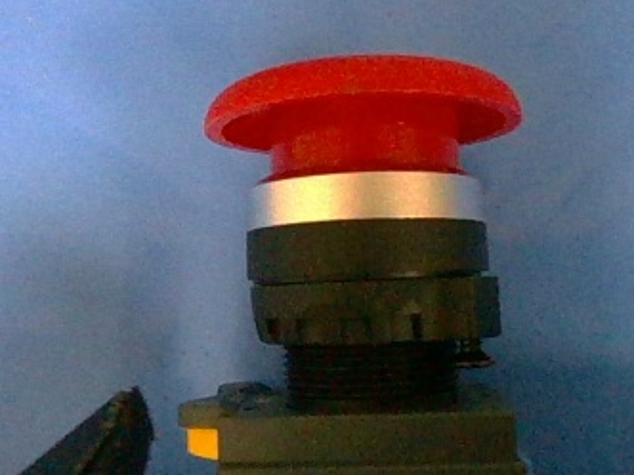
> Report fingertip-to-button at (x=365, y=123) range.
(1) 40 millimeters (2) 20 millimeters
1
